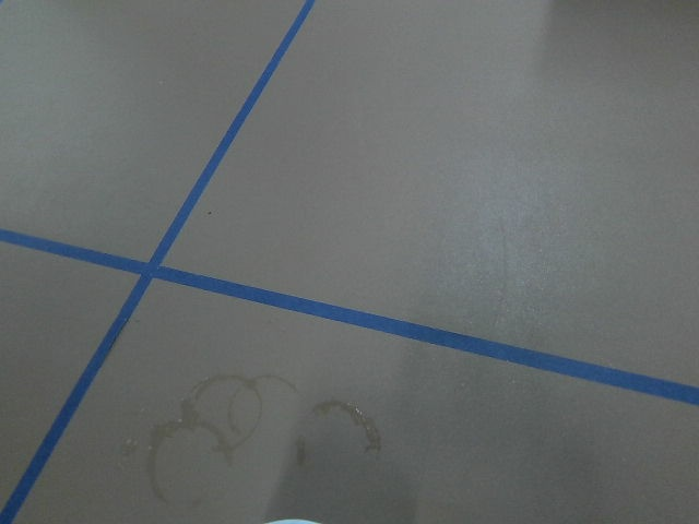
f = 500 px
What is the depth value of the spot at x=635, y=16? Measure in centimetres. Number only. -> 43.1
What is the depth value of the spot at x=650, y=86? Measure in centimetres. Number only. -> 38.8
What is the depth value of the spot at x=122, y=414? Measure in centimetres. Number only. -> 30.8
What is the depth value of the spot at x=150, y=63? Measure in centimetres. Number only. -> 48.9
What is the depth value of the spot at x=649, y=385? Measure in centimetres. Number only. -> 27.7
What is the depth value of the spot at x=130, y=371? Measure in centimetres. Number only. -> 32.2
